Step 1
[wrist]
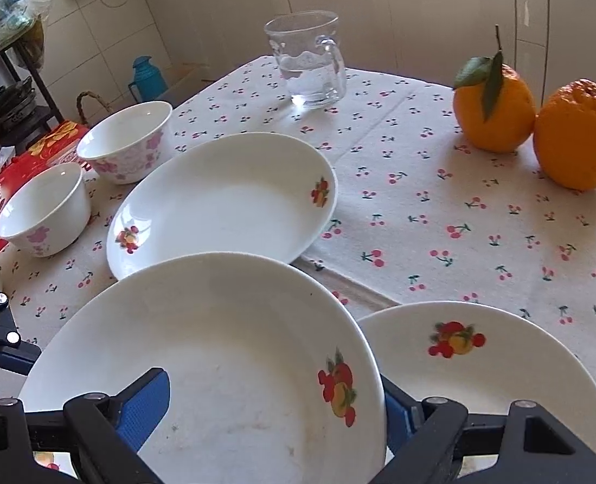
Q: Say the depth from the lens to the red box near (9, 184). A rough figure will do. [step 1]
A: 0.58 m or so.
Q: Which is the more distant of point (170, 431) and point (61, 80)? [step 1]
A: I'd go with point (61, 80).
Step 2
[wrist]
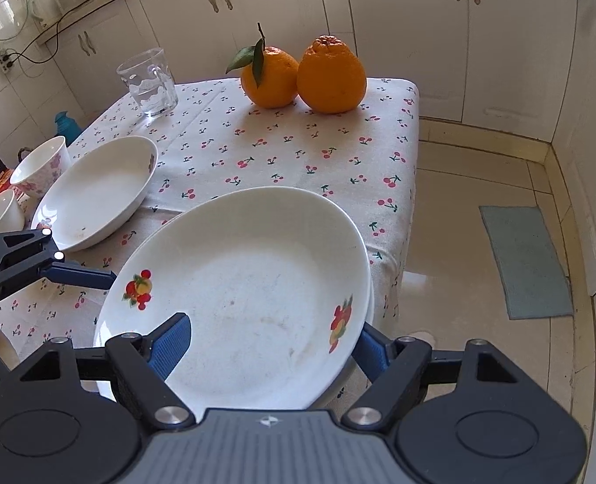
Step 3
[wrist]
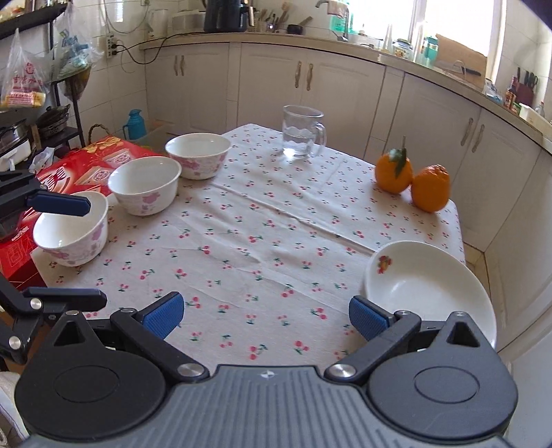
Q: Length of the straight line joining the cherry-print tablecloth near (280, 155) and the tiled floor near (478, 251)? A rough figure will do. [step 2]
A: Approximately 0.74 m.
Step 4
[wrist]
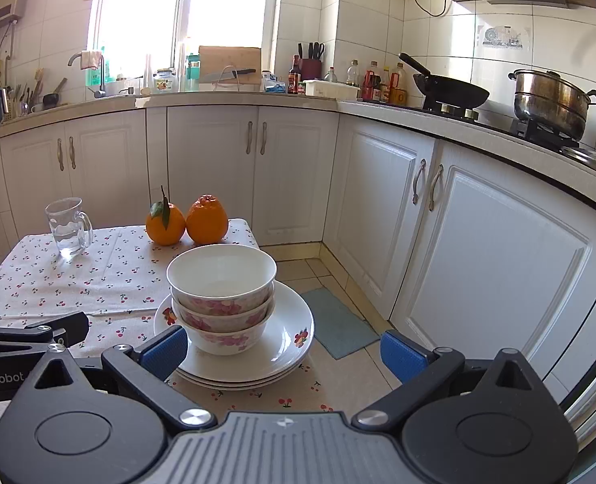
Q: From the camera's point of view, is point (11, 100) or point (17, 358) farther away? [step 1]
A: The more distant is point (11, 100).
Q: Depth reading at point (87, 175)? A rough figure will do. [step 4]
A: About 1.03 m.
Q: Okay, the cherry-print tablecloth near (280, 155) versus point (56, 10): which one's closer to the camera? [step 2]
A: The cherry-print tablecloth near (280, 155) is nearer.
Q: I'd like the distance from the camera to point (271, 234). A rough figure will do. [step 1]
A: Roughly 0.31 m.
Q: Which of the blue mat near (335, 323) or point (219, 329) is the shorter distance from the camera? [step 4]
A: That's point (219, 329).
